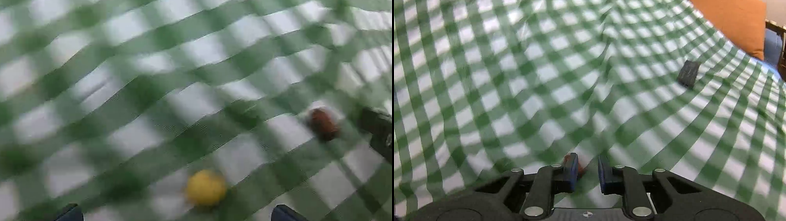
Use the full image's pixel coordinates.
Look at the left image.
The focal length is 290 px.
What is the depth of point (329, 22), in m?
0.32
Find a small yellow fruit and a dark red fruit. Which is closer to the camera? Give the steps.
Small yellow fruit: at (206, 187), depth ≈ 20.1 cm
Dark red fruit: at (323, 122), depth ≈ 24.3 cm
Depths: 20.1 < 24.3
Closer: small yellow fruit
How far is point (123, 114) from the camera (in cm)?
23.9
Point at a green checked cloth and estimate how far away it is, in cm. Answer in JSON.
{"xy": [70, 32], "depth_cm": 27.1}
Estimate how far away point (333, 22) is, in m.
0.32
